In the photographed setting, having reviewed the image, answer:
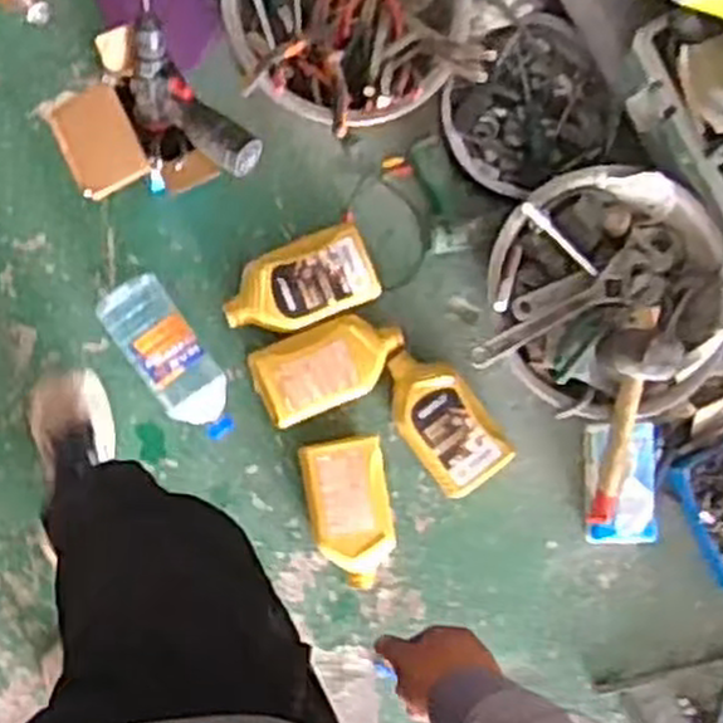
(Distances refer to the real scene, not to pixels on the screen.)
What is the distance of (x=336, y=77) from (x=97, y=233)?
400mm

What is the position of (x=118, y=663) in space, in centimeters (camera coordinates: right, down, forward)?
(-17.4, 21.7, 66.6)

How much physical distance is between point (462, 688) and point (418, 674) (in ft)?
0.118

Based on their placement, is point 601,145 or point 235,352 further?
point 601,145

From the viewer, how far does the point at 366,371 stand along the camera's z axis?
140.5cm

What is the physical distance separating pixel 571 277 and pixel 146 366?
615 millimetres

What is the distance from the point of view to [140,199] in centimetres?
141.3

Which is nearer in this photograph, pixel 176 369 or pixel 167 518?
pixel 167 518

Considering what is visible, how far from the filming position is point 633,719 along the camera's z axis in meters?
1.483

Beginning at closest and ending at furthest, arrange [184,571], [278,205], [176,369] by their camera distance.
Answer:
1. [184,571]
2. [176,369]
3. [278,205]

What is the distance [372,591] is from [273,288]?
18.32 inches

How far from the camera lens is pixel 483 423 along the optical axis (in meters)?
1.456

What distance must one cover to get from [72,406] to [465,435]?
558 millimetres

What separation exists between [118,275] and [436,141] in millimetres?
504

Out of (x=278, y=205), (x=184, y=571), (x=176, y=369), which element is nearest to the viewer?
(x=184, y=571)

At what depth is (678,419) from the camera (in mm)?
1501

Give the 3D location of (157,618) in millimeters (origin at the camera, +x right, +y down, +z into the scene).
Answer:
(-151, 191, 696)

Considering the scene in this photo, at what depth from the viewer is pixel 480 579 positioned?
1.487m

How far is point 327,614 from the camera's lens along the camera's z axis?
4.691 feet

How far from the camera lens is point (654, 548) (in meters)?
1.468

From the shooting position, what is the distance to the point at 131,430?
1.387m

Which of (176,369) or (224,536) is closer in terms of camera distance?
(224,536)

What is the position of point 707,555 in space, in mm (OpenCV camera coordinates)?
(499, 288, 1476)
